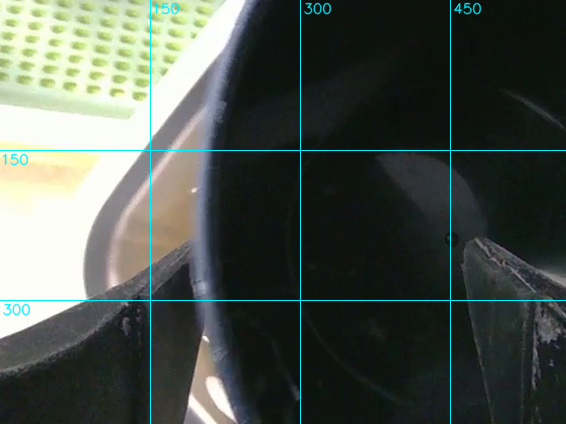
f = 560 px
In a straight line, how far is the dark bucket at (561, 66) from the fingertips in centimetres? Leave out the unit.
14.1
